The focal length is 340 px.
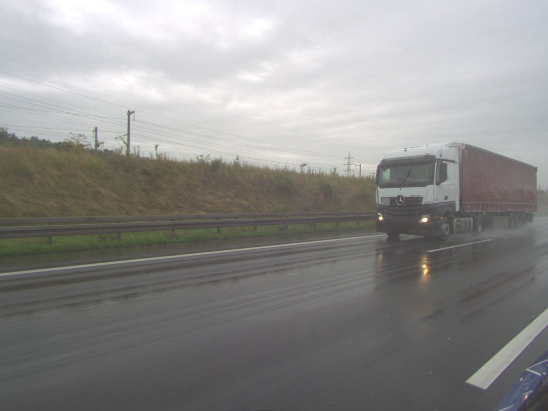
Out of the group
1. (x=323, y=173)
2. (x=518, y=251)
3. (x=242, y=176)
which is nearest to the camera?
(x=518, y=251)

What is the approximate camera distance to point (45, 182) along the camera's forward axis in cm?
1438

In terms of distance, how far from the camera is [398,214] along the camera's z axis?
13.9m

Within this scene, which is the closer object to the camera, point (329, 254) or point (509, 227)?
point (329, 254)

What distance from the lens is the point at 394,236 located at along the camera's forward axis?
15.1 meters

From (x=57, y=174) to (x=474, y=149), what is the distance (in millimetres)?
18873

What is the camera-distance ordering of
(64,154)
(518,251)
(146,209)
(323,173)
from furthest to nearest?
(323,173)
(64,154)
(146,209)
(518,251)

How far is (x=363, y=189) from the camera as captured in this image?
96.6ft

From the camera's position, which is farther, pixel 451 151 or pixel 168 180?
pixel 168 180

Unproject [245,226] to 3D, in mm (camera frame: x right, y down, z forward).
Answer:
(-1340, 940, 15937)

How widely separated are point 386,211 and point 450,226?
2427 millimetres

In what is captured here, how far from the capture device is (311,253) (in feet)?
31.4

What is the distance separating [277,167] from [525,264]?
72.1ft

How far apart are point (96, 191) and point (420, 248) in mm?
13617

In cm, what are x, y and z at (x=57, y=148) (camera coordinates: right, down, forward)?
(-1178, -300, 1809)

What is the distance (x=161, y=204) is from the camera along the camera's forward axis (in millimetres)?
16634

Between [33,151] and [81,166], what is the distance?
7.67ft

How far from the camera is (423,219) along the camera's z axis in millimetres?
13153

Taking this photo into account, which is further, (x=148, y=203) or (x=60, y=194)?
(x=148, y=203)

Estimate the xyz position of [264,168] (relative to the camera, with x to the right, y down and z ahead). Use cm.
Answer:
(-78, -283, 2697)

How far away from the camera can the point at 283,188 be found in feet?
78.5

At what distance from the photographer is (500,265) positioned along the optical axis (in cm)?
822

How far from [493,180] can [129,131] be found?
3161 centimetres
